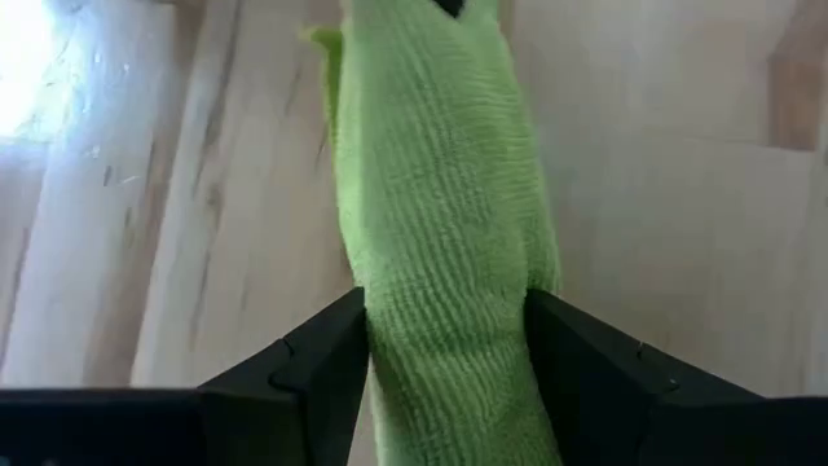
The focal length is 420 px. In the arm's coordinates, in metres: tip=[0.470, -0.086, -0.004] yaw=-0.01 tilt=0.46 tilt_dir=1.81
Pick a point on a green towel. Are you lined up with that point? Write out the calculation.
Green towel: at (446, 225)
Where the gripper would land: (456, 309)
Error right in the image ≈ -0.001 m
Error up in the image ≈ 0.020 m
Image right, in the arm's axes = (cos(yaw), sin(yaw)) = (cos(-0.01), sin(-0.01)) = (1.000, -0.010)
Image up, in the arm's axes = (-sin(yaw), cos(yaw)) = (0.010, 1.000)
Move = error right * image right + error up * image up = -0.001 * (1.000, -0.010) + 0.020 * (0.010, 1.000) = (-0.001, 0.020) m
Target = tip + move = (0.470, -0.086) + (-0.001, 0.020) = (0.469, -0.066) m
Distance to move = sqrt((-0.001)^2 + 0.020^2) = 0.02002 m
Lined up (within 0.02 m)? 0.02002 >= 0.02, so no
